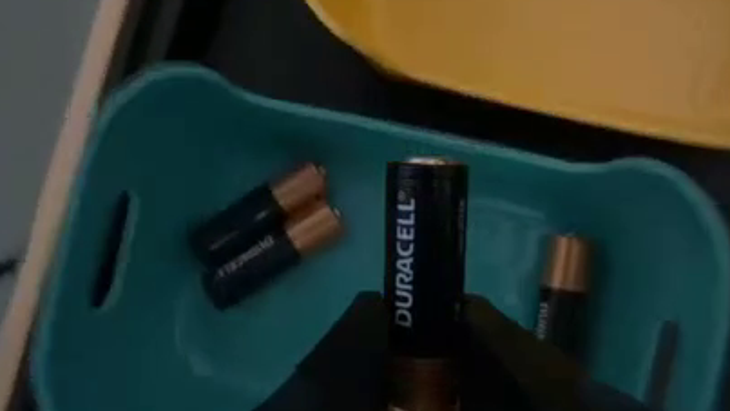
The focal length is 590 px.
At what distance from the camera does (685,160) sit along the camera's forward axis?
0.610ft

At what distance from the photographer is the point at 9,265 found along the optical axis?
1080 millimetres

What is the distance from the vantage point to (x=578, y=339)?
175mm

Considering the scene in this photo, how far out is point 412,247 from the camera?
0.314 feet

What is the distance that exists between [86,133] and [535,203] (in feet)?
0.494

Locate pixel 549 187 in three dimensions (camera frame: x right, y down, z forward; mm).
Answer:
(55, -5, 174)

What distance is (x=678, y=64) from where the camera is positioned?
186 mm

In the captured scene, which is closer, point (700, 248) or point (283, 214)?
point (700, 248)

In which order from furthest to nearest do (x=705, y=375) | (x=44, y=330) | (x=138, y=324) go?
1. (x=138, y=324)
2. (x=44, y=330)
3. (x=705, y=375)

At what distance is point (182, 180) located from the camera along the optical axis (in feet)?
0.605

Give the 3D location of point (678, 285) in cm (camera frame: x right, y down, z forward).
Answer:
(7.5, 1.9, 14.0)

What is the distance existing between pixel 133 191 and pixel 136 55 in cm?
5.4

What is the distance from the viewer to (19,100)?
111.0cm

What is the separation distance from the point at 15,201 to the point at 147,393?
1096mm

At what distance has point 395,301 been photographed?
0.318ft

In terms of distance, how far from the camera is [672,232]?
140 mm

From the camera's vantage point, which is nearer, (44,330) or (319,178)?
(44,330)

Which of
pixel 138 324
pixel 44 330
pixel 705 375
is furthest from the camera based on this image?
pixel 138 324

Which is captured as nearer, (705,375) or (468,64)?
(705,375)

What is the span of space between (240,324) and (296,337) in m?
0.020

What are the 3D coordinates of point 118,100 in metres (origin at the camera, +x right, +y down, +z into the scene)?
(-0.065, -0.028, 0.154)

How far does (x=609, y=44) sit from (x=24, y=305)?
0.694ft

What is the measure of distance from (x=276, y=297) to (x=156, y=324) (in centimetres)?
3.9
